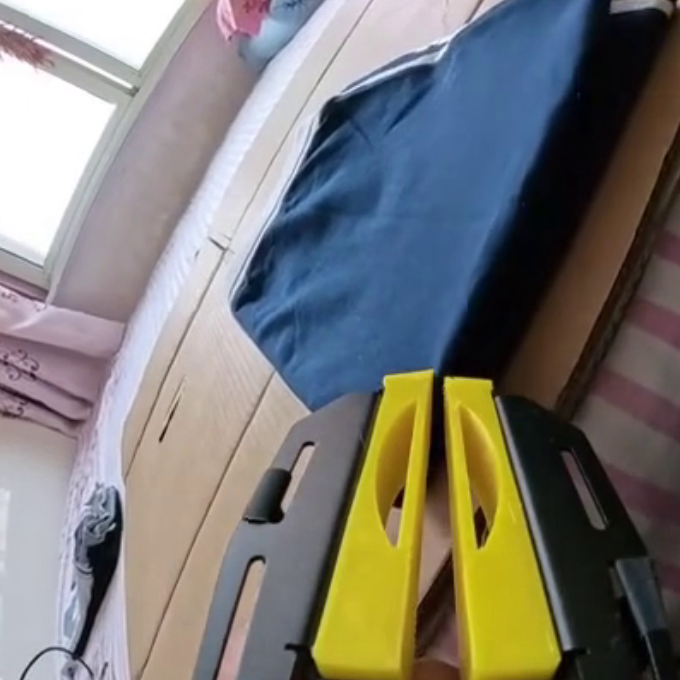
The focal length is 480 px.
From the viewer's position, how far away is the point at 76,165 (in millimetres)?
2319

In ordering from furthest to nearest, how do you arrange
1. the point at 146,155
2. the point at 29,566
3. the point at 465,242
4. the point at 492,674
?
the point at 146,155 → the point at 29,566 → the point at 465,242 → the point at 492,674

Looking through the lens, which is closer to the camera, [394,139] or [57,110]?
[394,139]

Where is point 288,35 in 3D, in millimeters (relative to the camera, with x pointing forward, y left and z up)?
(1756, 244, 1226)

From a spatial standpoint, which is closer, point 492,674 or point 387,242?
point 492,674

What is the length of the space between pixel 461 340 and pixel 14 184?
286.7 centimetres

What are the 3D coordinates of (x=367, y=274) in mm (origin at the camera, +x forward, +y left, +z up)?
(318, -18, 43)

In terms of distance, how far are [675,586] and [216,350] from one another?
23.61 inches

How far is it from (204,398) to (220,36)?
87.09 inches

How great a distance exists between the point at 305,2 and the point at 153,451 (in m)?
1.766

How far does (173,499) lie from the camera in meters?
0.585

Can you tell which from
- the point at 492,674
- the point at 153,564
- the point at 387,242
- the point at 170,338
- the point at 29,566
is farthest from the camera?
the point at 29,566

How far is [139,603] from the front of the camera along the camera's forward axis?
0.579 meters

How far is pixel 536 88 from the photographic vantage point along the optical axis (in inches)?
8.79

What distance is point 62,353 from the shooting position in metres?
2.180

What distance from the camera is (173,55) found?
2.095m

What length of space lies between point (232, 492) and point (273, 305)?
171mm

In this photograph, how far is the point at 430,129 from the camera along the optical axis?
1.066 ft

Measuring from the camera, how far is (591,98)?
0.204m

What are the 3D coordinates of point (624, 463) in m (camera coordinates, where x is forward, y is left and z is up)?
(0.192, -0.130, -0.056)

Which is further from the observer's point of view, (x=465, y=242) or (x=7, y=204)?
(x=7, y=204)

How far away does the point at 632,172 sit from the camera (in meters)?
0.193

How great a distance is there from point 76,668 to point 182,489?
2.479ft
